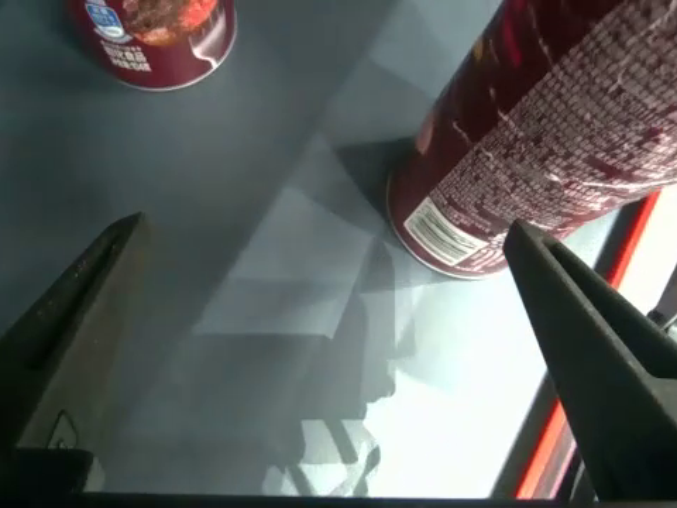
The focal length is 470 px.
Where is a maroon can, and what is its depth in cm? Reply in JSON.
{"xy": [160, 40], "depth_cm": 17.3}
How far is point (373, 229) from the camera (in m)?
0.194
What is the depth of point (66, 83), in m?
0.200
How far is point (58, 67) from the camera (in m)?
0.201
